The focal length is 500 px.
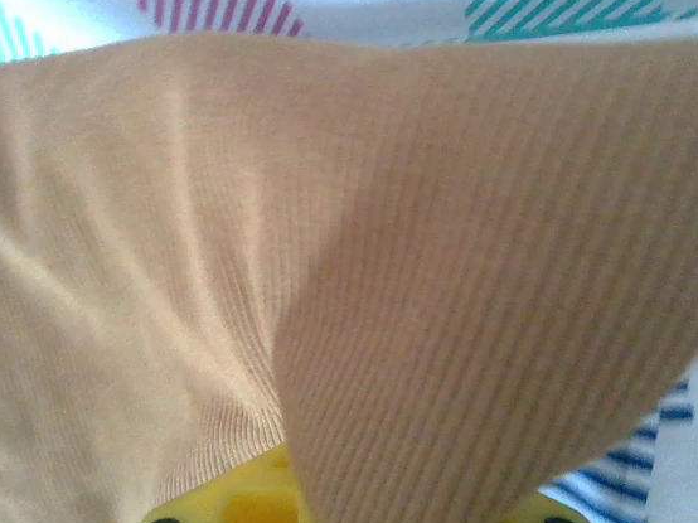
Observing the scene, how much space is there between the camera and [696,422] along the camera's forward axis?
0.175 metres

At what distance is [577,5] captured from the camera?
233 millimetres

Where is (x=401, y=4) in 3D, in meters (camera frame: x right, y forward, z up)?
(0.026, 0.250, 0.128)

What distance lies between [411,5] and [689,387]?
211 mm

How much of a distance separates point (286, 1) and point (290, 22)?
14 mm

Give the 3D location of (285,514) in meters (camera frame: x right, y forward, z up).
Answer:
(-0.009, 0.071, -0.037)

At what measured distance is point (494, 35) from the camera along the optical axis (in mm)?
257

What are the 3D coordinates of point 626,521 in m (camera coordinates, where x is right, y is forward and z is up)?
(0.094, 0.162, -0.087)

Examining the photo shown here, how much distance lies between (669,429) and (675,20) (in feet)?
0.590

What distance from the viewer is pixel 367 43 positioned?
28.0cm

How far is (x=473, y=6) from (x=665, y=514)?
9.14 inches

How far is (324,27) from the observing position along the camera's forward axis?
27.3 cm

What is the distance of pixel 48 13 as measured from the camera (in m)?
0.295

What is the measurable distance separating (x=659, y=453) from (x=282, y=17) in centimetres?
26.8

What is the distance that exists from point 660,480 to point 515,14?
21.3 centimetres

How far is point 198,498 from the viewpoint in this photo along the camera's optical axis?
0.067 meters

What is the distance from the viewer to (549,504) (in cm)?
6.4

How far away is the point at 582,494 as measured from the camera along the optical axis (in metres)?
0.164
